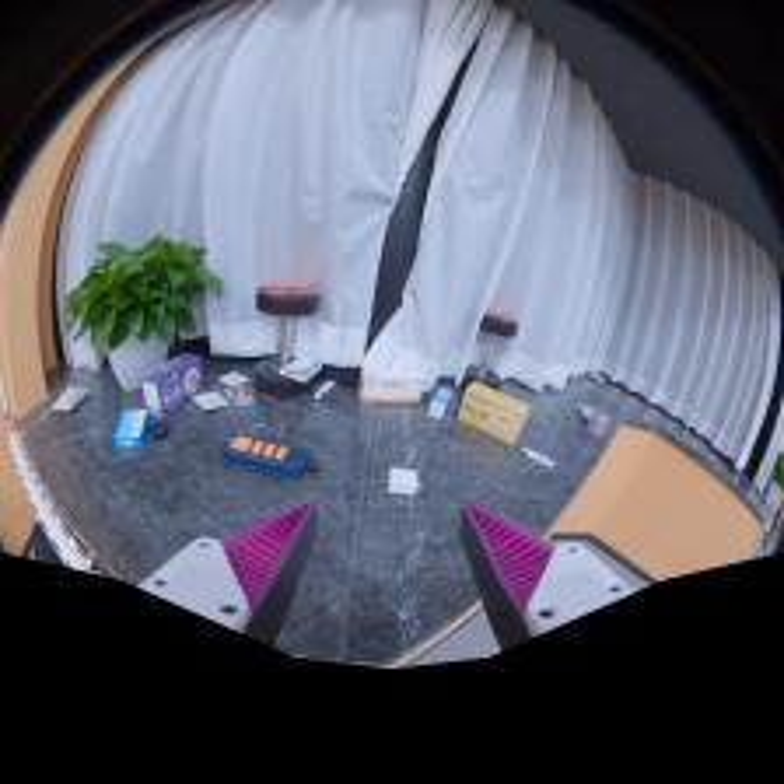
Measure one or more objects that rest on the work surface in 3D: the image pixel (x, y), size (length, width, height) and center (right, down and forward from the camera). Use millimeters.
blue orange power strip: [250, 453], [164, 54, 35], [-232, 123, 520] mm

